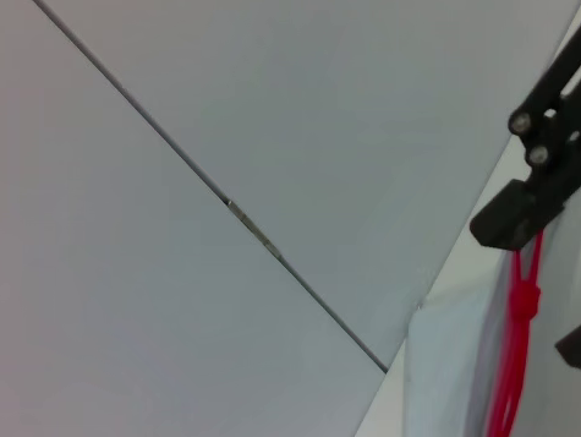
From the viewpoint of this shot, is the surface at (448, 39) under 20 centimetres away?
no
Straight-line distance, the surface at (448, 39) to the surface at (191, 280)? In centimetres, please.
~25.0 centimetres
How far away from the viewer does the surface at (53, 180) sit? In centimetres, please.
~32.6 centimetres
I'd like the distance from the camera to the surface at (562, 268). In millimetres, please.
~432 millimetres
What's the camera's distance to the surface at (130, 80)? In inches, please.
~13.7 inches
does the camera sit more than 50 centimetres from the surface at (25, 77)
no
